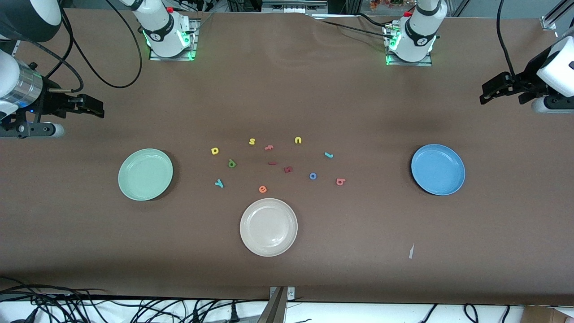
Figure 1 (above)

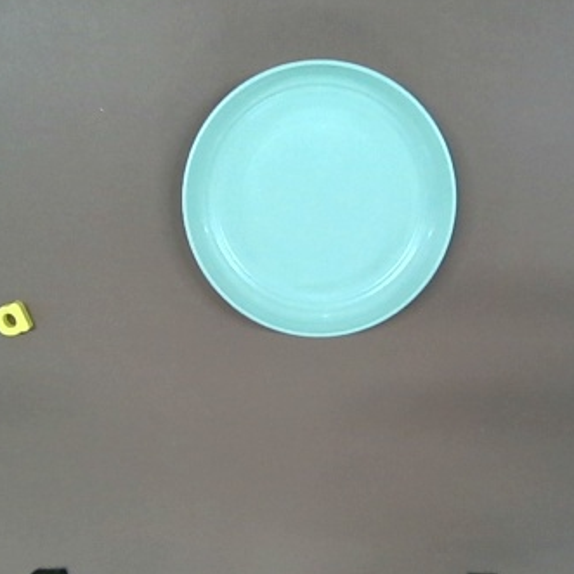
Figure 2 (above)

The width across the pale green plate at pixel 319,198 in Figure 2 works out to 20 centimeters.
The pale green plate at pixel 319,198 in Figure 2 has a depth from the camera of 51 centimeters.
